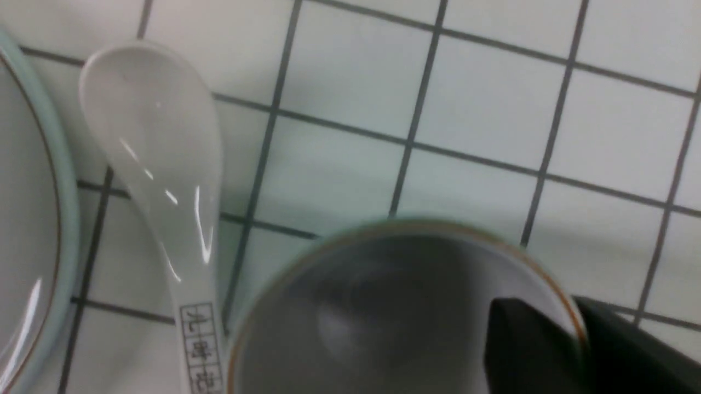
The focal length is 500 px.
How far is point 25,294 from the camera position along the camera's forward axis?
5.93 inches

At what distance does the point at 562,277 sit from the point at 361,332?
0.073 m

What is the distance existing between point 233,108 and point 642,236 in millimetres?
148

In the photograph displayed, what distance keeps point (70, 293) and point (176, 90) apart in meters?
0.074

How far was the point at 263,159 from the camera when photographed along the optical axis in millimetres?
168

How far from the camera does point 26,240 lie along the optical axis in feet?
0.491

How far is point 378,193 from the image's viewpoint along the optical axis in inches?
6.70

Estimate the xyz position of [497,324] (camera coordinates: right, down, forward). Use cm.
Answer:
(2.6, 2.2, 9.3)

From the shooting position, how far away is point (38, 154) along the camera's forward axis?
0.474 ft

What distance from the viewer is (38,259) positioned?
0.149 m

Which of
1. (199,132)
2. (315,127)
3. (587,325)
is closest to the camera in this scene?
(587,325)

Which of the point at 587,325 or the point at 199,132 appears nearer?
the point at 587,325

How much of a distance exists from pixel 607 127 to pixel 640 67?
0.023 m

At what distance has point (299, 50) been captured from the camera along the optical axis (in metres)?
0.166

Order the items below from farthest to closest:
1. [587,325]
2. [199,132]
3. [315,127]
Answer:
[315,127], [199,132], [587,325]

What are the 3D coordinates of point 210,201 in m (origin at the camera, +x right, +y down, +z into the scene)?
(-0.048, -0.001, 0.159)

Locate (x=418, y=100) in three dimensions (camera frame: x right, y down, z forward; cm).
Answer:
(2.0, -3.6, 16.9)

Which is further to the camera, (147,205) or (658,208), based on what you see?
(658,208)

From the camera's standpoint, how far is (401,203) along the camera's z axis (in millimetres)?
171

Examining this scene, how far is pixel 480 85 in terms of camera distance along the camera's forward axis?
6.68 inches

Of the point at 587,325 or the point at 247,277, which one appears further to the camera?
the point at 247,277

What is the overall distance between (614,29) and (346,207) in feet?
0.361

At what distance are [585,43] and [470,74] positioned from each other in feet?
0.135
